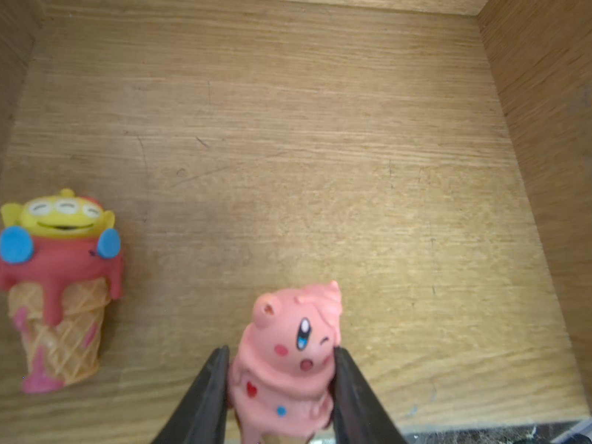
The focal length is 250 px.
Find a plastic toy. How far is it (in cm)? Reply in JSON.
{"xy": [282, 369], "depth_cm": 7.7}
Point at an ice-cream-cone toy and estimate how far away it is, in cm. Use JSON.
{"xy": [56, 256], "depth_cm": 8.6}
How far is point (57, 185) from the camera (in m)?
0.128
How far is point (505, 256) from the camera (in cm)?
14.2
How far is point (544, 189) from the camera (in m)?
0.145
